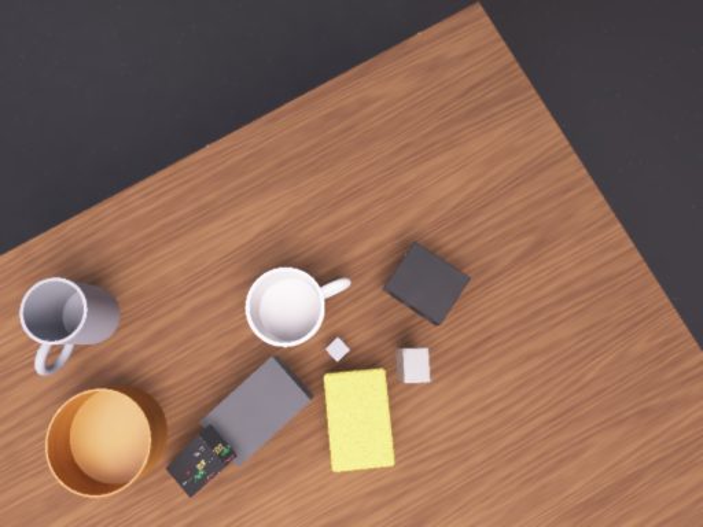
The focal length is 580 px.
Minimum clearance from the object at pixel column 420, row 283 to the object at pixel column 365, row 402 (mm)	75 mm
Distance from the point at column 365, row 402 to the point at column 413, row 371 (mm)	79 mm
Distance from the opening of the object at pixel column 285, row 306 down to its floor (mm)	59 mm
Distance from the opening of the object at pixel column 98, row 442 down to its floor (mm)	50 mm
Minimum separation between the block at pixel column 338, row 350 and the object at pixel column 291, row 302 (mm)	21 mm
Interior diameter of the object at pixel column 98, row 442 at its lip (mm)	105 mm
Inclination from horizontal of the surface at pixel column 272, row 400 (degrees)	0°
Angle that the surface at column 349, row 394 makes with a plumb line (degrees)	90°
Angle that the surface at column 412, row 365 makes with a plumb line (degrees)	90°
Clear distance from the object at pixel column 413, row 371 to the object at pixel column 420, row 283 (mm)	32 mm
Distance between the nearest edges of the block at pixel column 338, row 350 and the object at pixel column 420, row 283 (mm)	75 mm
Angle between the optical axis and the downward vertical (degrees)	8°
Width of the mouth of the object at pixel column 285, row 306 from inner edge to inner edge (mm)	76 mm
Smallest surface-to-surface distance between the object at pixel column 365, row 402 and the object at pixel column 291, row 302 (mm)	43 mm
